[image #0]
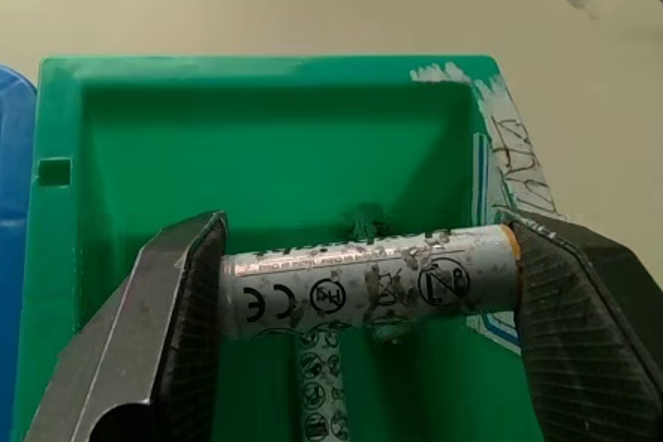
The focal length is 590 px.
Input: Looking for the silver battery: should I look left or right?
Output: right
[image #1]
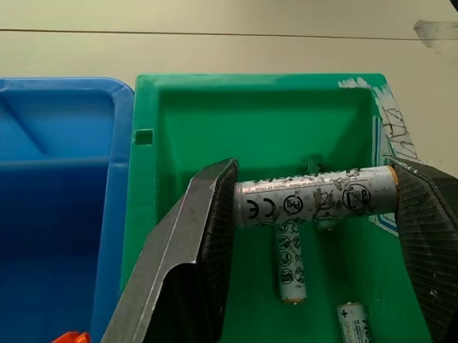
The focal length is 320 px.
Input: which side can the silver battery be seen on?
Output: right
